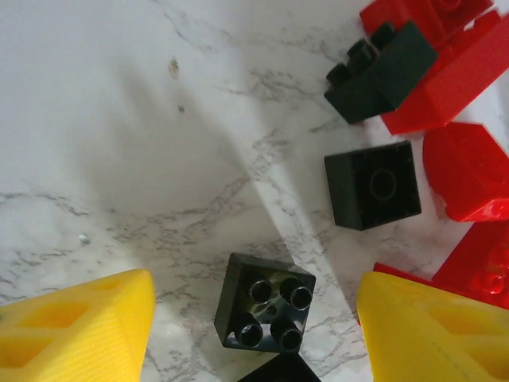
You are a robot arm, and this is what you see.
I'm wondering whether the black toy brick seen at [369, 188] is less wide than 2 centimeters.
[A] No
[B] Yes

A

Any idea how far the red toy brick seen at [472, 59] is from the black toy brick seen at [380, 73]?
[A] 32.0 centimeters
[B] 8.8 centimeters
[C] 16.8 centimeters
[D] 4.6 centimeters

D

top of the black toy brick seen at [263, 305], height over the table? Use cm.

2.4 centimeters

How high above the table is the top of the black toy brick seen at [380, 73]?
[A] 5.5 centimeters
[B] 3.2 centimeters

B

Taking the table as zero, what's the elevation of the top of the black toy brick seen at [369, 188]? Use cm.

2.3 centimeters

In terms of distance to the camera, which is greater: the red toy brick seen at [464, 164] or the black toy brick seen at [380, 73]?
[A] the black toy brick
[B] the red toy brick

B

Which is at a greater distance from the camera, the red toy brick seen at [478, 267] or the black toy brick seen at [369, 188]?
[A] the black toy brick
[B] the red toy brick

B

